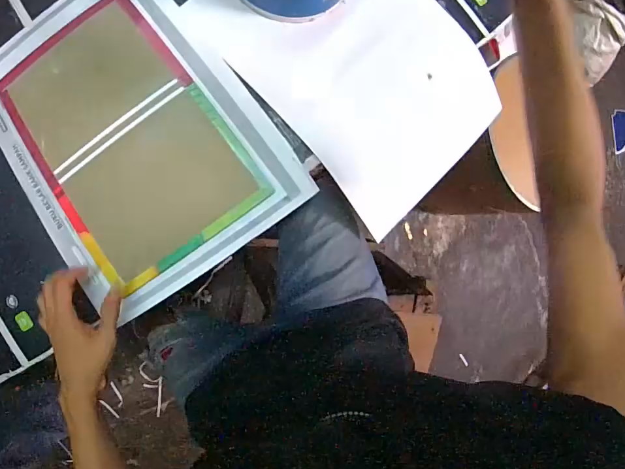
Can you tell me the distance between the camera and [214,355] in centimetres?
62.2

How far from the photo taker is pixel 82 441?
34.4 cm

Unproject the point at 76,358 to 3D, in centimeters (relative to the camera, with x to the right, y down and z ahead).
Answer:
(-23.2, 13.9, 34.9)

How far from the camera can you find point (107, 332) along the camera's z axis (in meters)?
0.372

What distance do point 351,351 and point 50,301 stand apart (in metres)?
0.428

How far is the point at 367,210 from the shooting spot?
1.816 feet

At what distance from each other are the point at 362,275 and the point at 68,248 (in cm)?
41.2

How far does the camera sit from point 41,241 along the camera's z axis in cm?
44.9

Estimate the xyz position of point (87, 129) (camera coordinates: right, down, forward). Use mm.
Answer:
(-283, -133, 438)

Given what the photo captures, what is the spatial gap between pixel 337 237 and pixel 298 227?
0.201 feet

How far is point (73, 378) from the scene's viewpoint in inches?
13.62

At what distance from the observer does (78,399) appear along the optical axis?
0.346 m

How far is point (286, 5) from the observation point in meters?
0.458

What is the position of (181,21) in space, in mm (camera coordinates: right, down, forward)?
(-163, -286, 461)

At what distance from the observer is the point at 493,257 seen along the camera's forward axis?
1511 mm
